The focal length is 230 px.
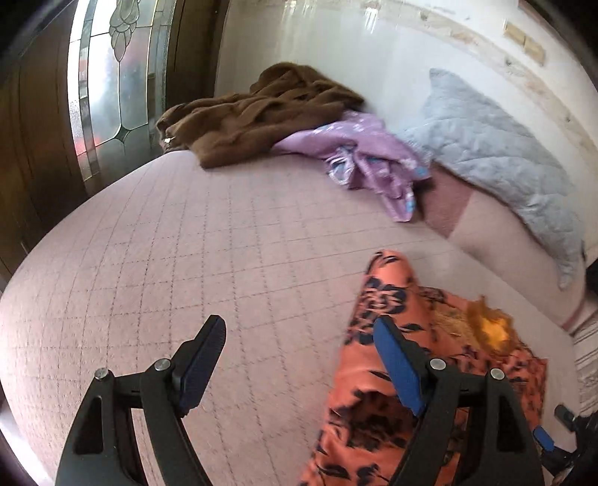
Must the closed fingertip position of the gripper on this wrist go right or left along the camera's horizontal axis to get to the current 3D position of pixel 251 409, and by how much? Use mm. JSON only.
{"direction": "left", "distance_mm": 38}

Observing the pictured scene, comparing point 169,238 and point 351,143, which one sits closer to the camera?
point 169,238

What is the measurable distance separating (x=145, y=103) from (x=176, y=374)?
2.731 feet

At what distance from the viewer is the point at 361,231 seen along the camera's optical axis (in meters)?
0.35

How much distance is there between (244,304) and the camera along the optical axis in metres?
0.22

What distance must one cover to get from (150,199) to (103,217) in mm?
84

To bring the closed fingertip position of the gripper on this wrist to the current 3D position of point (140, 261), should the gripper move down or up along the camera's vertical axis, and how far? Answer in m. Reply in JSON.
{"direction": "up", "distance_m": 0.028}

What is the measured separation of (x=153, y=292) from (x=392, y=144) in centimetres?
42.9

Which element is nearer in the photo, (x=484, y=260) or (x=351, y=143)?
(x=351, y=143)

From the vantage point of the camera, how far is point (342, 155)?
37.8cm

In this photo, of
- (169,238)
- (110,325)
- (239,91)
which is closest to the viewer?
(110,325)

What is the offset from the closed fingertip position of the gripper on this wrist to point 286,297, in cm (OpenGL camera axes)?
(-1.3, -0.9, -11.0)

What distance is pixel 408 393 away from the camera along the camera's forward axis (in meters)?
0.07

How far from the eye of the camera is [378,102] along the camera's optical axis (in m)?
0.59

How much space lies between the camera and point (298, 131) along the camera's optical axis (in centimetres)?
39.0

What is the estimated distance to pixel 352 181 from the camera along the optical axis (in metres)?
0.39

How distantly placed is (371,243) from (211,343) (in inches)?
11.41

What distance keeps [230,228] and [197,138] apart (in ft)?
0.84

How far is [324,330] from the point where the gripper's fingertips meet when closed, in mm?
104

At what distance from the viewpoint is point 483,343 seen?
0.24m

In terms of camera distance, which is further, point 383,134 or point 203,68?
point 203,68

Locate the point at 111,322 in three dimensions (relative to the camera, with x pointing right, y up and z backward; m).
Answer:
(-0.186, -0.066, -0.165)

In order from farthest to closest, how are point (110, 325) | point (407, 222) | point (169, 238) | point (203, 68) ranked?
1. point (203, 68)
2. point (407, 222)
3. point (169, 238)
4. point (110, 325)

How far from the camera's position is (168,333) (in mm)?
180

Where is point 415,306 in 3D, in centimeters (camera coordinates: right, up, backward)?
(10.4, -4.5, -18.3)

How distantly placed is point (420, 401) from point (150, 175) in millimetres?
463

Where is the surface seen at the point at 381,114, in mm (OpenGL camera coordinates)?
(273, 464, -611)
